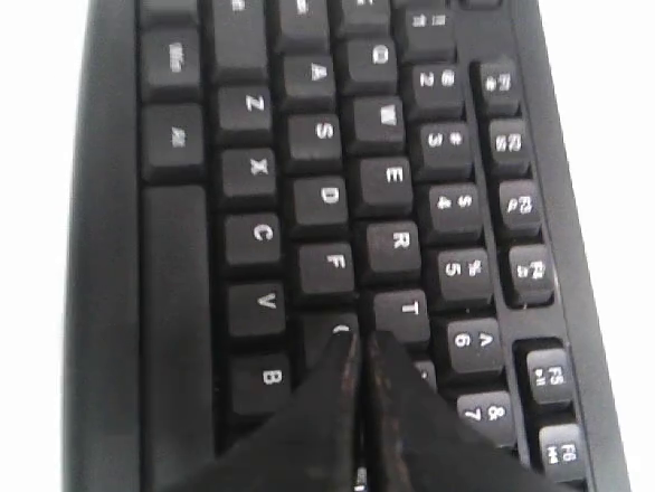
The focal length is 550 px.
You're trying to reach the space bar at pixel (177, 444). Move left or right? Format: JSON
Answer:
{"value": "left"}
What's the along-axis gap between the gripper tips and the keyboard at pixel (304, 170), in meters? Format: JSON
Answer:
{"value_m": 0.052}
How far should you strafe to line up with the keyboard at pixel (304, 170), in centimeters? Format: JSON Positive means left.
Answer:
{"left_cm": 1.6}
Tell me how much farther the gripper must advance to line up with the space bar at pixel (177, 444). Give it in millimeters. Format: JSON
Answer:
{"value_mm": 9}
